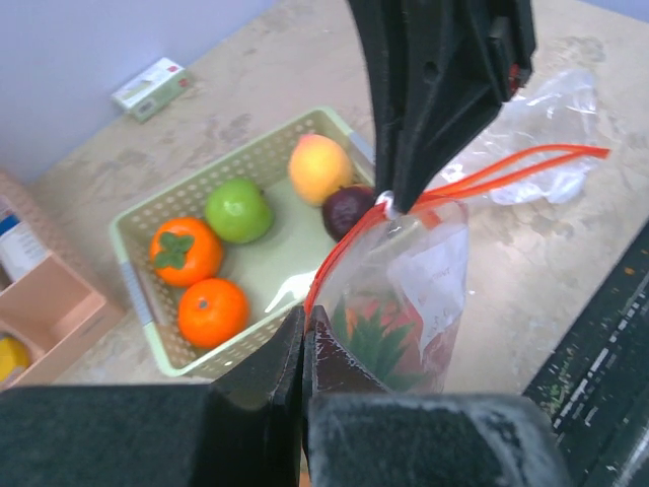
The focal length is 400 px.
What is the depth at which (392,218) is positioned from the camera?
22.5 cm

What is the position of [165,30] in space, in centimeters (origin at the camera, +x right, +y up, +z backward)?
(-26.6, 35.1, -63.4)

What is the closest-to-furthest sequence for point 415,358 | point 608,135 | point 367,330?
point 367,330 → point 415,358 → point 608,135

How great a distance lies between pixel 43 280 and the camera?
1.424ft

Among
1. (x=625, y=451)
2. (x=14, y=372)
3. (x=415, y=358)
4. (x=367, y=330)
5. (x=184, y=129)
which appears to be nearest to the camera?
(x=367, y=330)

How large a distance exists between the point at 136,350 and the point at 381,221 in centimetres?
37.3

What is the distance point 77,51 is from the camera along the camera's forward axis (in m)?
0.563

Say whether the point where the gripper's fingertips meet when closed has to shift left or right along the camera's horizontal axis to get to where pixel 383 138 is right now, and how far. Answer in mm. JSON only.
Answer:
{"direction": "right", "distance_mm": 37}

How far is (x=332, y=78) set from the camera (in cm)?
62.2

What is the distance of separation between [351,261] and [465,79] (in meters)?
0.109

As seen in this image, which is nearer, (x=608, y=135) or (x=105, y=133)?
(x=608, y=135)

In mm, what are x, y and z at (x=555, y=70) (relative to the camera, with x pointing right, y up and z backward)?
(329, 257, -568)

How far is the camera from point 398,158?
20.6cm

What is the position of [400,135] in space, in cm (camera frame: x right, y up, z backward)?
(3.6, 5.7, -20.1)

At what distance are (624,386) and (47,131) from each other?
804mm

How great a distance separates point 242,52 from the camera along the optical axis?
683mm

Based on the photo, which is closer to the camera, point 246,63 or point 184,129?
point 184,129

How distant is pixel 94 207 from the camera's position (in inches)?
22.25

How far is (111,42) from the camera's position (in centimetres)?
58.6

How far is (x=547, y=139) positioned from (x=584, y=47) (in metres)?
0.209

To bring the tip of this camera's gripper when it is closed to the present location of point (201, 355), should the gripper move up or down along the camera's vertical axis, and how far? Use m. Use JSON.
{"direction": "down", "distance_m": 0.093}

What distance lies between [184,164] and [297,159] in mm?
216

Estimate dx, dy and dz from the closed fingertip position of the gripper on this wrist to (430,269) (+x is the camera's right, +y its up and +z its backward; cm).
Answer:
(6.8, 1.2, -8.8)

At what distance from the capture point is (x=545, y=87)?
512 mm

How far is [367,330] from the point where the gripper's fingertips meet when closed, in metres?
0.046

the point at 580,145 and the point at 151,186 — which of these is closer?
the point at 580,145

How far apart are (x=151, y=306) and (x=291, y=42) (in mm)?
515
